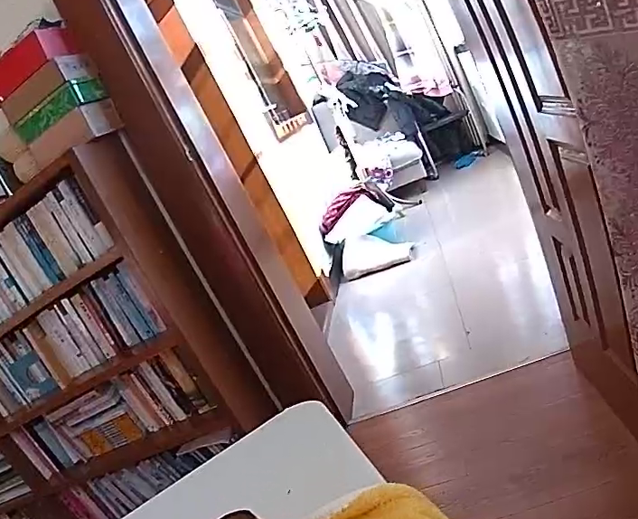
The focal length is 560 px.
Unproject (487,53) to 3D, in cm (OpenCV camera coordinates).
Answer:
(34.6, -46.6, 111.6)

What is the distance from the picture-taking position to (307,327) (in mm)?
1666

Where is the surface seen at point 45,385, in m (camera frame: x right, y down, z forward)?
(-0.808, 0.322, 1.462)

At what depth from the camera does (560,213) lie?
1.103 metres

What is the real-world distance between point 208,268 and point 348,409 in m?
0.665

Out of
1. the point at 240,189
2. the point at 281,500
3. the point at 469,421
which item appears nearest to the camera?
the point at 281,500

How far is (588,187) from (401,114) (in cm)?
353.0

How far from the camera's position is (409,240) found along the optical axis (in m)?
3.202

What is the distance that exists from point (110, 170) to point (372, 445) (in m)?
1.057

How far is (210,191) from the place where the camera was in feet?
4.646

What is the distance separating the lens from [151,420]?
1.464 m

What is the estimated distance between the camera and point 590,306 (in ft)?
3.722

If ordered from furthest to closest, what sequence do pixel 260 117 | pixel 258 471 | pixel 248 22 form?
pixel 248 22 > pixel 260 117 > pixel 258 471

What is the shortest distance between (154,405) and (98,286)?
0.369 metres

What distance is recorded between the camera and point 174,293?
1.345 m

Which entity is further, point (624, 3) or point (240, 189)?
point (240, 189)

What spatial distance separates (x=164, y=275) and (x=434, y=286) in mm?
1429

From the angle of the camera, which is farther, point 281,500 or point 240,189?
point 240,189

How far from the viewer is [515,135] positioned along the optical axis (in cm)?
118.9

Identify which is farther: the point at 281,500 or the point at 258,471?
the point at 258,471

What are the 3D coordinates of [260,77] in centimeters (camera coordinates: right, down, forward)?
(-42.6, -133.6, 386.3)

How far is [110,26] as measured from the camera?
49.91 inches

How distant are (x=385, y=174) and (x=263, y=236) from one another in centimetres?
238.2
